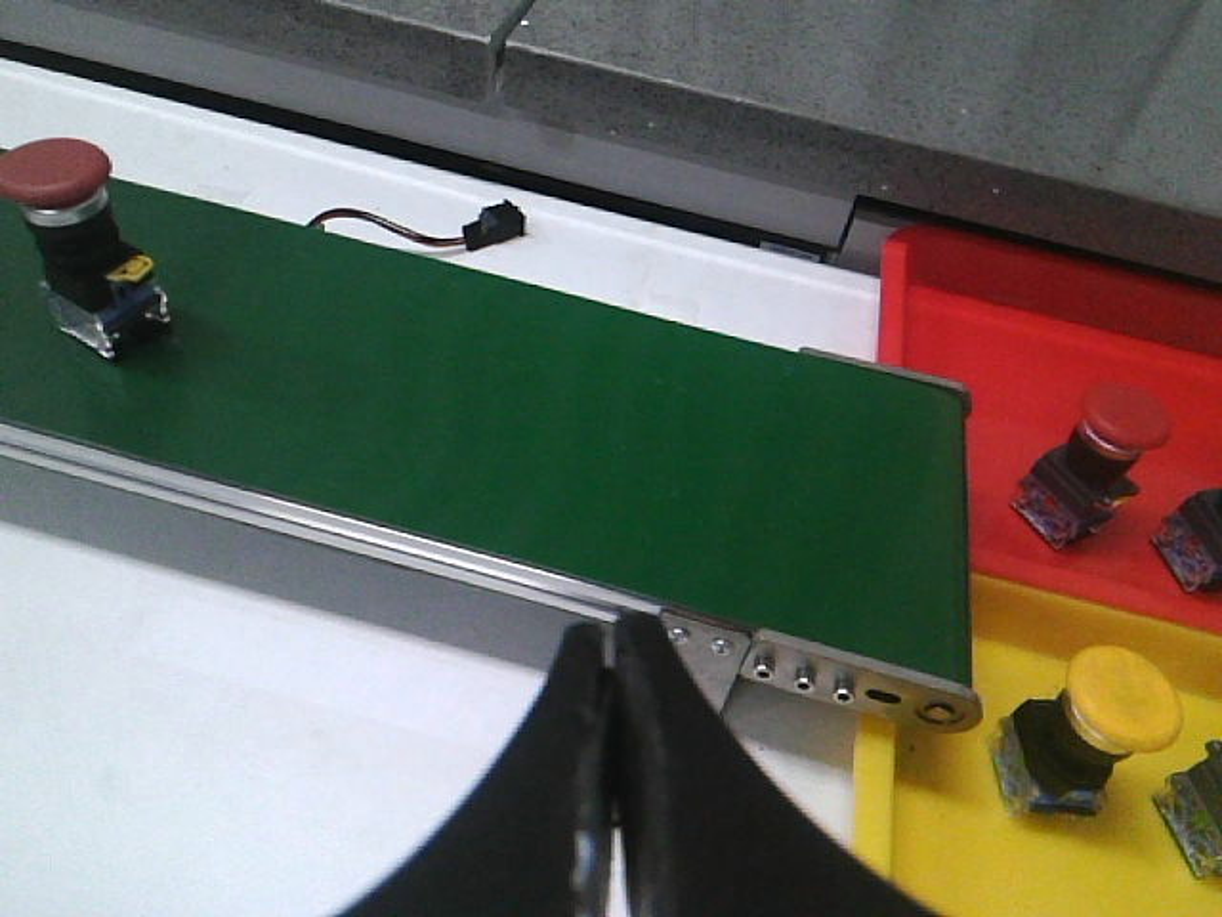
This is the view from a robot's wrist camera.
(1) Would the yellow button at (x=1127, y=707) go between two walls 0.05 metres apart? (yes/no)
Solution: Yes
(2) How far are the red plastic tray at (x=1020, y=323) and the small black connector at (x=499, y=224) from each other?
Solution: 0.319 metres
